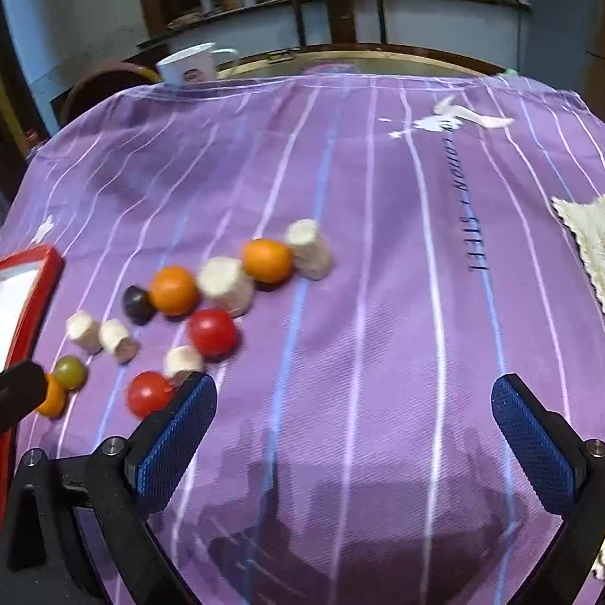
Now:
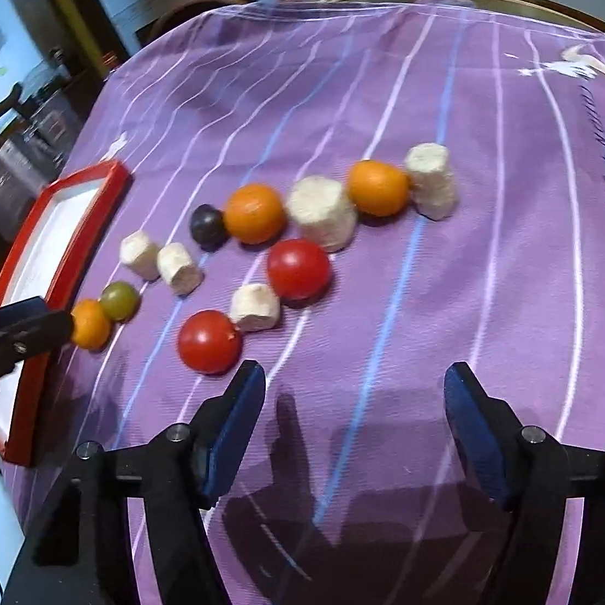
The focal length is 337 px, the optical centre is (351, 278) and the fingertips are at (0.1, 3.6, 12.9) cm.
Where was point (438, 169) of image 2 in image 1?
[311, 240]
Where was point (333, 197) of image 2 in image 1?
[233, 273]
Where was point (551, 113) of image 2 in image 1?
[414, 171]
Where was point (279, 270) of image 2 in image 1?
[199, 334]
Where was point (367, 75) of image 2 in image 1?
[258, 156]
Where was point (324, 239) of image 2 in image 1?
[230, 307]
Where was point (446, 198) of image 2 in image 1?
[322, 262]
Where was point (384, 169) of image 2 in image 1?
[271, 245]
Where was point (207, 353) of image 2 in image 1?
[151, 405]
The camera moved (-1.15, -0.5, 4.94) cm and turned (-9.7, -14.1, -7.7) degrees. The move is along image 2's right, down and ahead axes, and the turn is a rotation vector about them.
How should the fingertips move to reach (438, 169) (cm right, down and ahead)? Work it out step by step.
In image 1: (311, 240)
Lens distortion: too large to triangulate
Depth ≈ 15.9 cm
Right of the camera ≈ 4.4 cm
Down from the camera ≈ -5.5 cm
From the fingertips = (right, down, depth) − fingertips = (4.4, -5.5, 15.9) − (0.1, 3.6, 12.9) = (4.3, -9.1, 3.0) cm
Between the fingers? no
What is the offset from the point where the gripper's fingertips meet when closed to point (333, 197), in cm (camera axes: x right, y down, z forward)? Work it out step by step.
In image 1: (233, 273)
Lens distortion: too large to triangulate
Depth ≈ 16.8 cm
Right of the camera = (x − centre x) × depth ÷ focal length = (333 − 351) × 16.8 ÷ 337 = -0.9 cm
Down from the camera = (y − centre y) × depth ÷ focal length = (197 − 278) × 16.8 ÷ 337 = -4.0 cm
From the fingertips = (right, down, depth) − fingertips = (-0.9, -4.0, 16.8) − (0.1, 3.6, 12.9) = (-1.0, -7.6, 3.9) cm
Between the fingers? no
